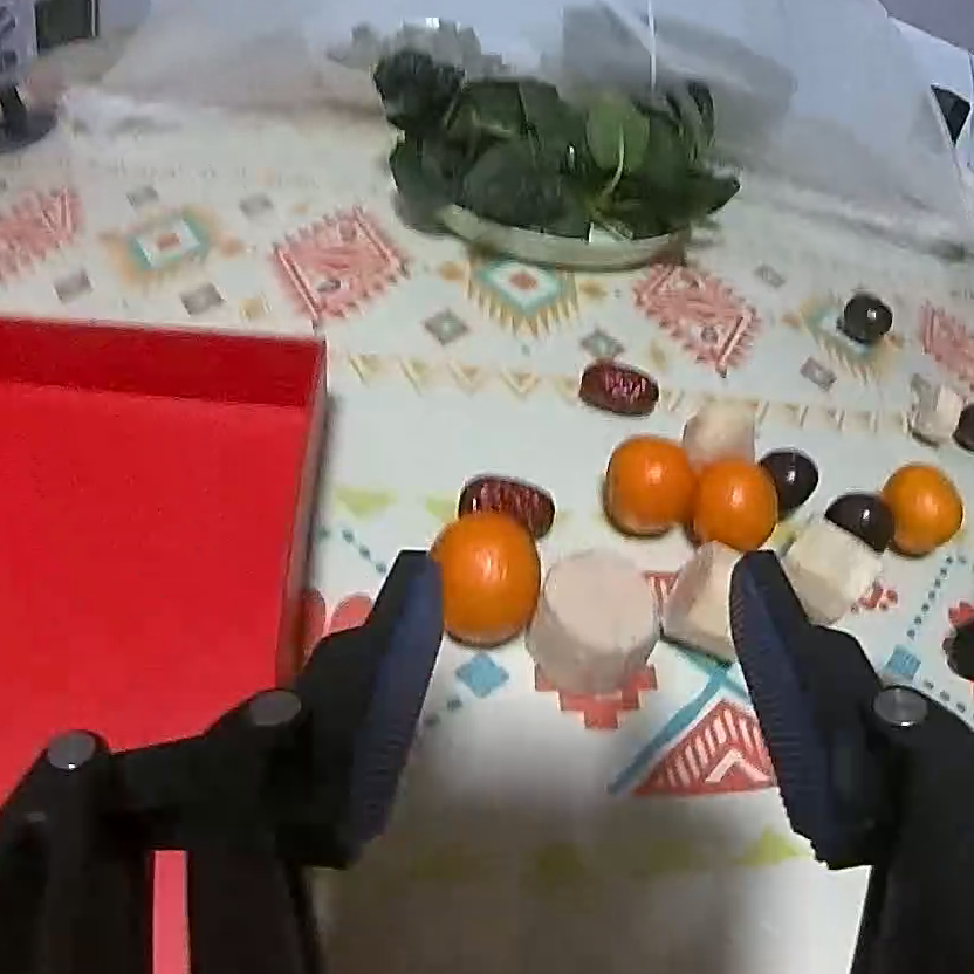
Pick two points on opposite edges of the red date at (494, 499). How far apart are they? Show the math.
Physical span ~ 3.1 cm
Edge pixels: (462, 490), (554, 517)
Span in pixels = sqrt((554 - 462)**2 + (517 - 490)**2) = 96 px
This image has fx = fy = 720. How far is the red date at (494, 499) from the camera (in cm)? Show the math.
Depth = focal length * physical span / span in pixels = 720 * 3.1 / 96 = 23.2 cm
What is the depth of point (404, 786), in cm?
16.5
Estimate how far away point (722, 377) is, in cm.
33.1
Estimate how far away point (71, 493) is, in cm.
19.6
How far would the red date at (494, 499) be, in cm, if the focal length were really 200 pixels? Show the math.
Depth = focal length * physical span / span in pixels = 200 * 3.1 / 96 = 6.5 cm
